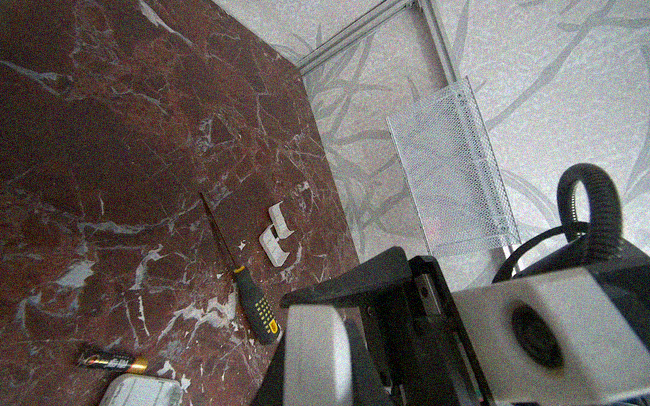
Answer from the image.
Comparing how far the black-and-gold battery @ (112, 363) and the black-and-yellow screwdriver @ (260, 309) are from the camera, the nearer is the black-and-gold battery.
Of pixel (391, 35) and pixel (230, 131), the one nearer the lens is pixel (230, 131).
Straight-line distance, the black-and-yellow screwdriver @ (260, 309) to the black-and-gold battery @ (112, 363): 13.4 centimeters.
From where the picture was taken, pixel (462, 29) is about 55.7 centimeters away.
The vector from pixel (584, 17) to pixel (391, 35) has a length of 39.2 centimeters.
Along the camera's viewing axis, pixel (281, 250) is 37.3 centimeters out.
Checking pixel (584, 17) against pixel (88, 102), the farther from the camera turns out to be pixel (584, 17).
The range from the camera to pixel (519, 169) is 54.9 centimeters.
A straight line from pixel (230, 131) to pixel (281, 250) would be 19.1 centimeters long.
